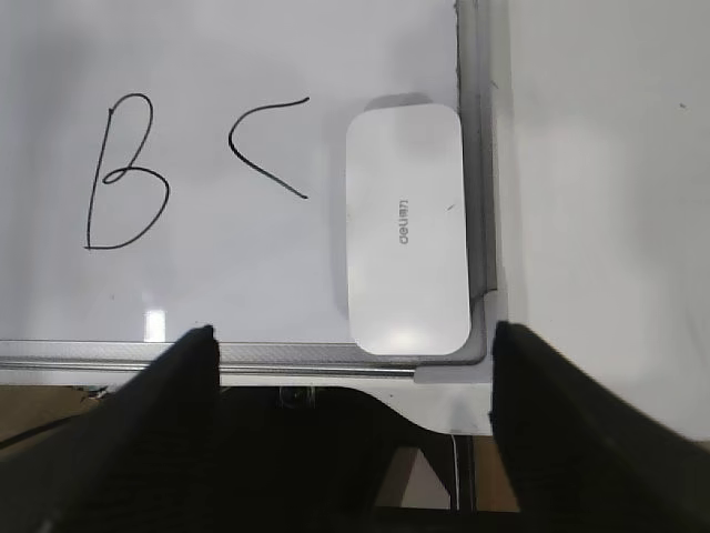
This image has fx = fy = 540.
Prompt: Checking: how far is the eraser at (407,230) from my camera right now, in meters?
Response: 0.277 m.

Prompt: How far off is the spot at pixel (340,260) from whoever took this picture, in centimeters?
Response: 31.4 cm.

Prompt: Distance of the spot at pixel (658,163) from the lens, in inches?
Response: 11.6 in.

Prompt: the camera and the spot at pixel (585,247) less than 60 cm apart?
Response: Yes.

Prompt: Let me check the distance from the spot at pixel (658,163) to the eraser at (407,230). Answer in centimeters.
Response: 14.1 cm.

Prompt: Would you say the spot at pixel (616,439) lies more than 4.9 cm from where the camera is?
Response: Yes.

